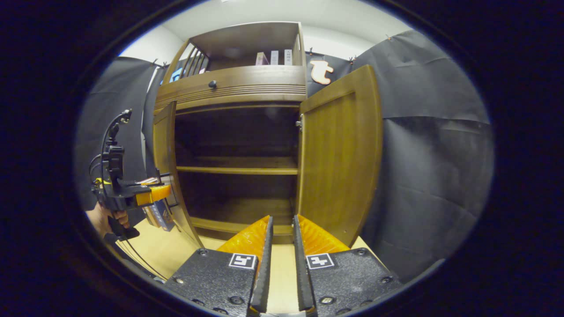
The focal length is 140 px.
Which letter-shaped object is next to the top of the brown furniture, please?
A pale letter "t" is next to the top of the brown furniture.

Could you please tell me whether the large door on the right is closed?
No, it is open.

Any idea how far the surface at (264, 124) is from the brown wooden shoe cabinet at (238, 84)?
0.358m

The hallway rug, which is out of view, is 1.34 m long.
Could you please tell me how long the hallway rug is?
1.34 m

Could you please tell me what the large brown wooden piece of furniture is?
A cabinet

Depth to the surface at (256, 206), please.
0.697m

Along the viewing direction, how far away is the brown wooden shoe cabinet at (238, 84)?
0.336m

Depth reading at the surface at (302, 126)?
0.366m

